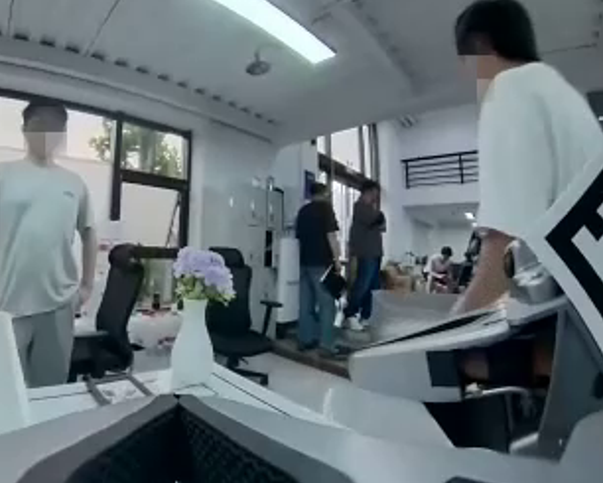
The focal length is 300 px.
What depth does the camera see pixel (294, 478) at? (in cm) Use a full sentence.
Pixel (294, 478) lies at roughly 7 centimetres from the camera.
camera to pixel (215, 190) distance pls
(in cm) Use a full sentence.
The distance from the camera to pixel (215, 190) is 304 centimetres.
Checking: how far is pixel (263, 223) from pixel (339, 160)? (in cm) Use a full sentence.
A straight line from pixel (263, 223) to pixel (339, 160) would be 337 centimetres long.
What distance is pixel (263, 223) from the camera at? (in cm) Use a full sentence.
Pixel (263, 223) sits 333 centimetres from the camera.
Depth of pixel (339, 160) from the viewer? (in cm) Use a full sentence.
The depth of pixel (339, 160) is 616 centimetres.
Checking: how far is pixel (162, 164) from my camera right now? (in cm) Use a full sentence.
From the lens, pixel (162, 164) is about 306 centimetres away.
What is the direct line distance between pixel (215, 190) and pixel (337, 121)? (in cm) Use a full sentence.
In the real scene, pixel (215, 190) and pixel (337, 121) are separated by 170 centimetres, point to point.
